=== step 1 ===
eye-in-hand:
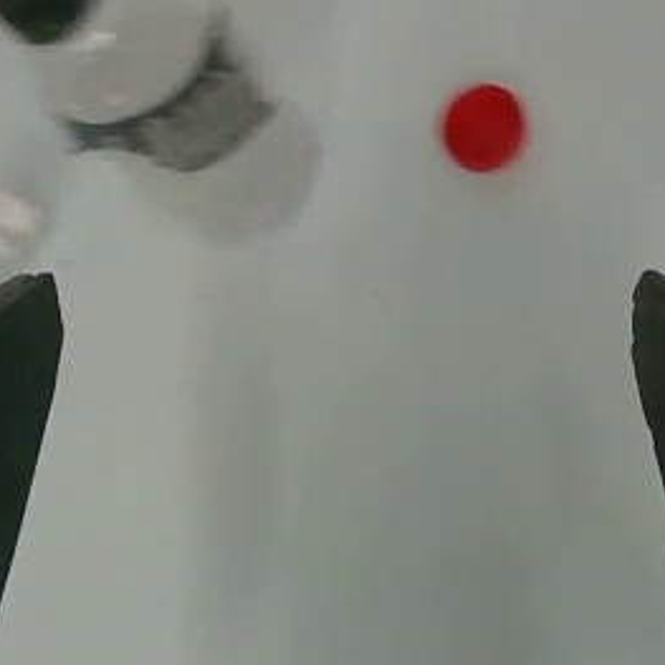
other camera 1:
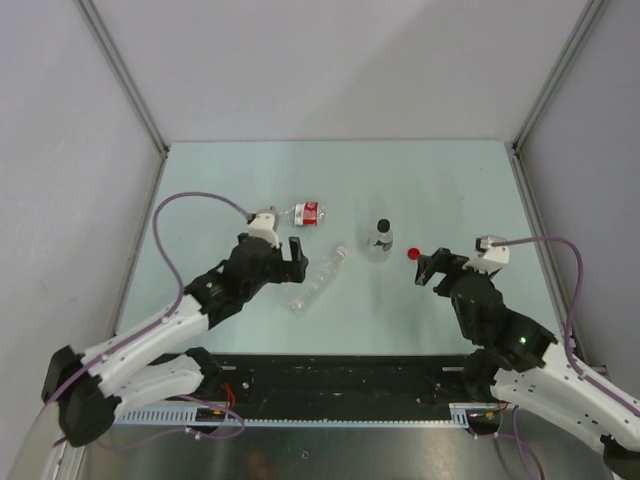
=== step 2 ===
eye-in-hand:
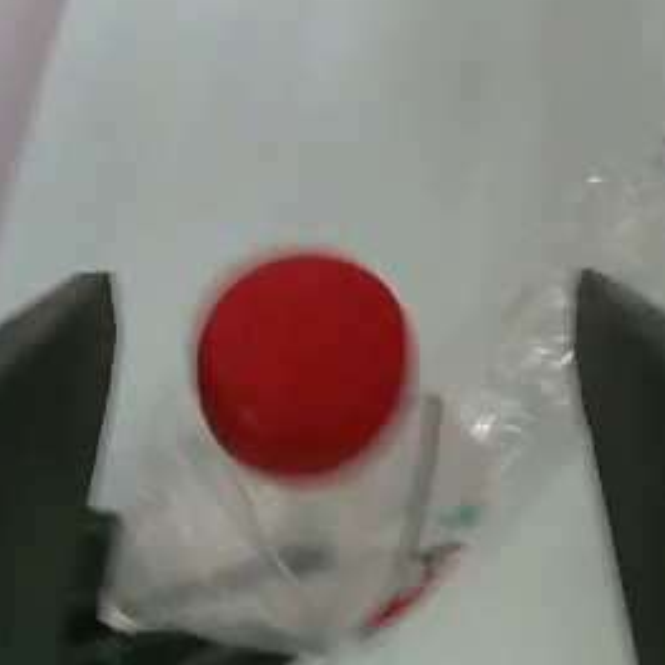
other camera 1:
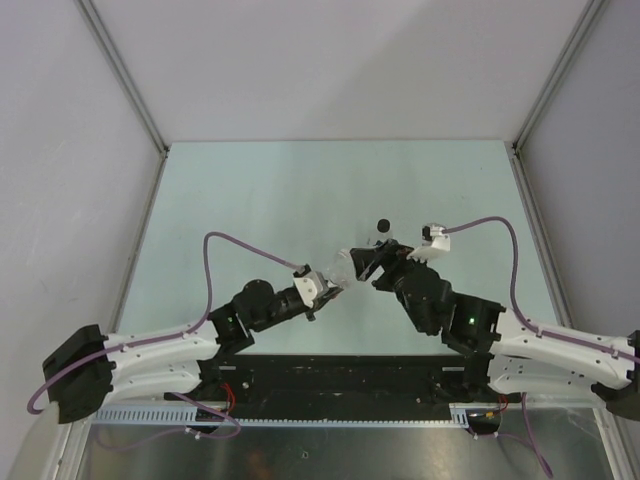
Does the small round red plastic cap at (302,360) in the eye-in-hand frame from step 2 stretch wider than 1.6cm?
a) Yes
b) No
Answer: a
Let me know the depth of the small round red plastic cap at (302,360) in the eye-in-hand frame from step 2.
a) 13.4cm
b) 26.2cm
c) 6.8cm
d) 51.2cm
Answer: a
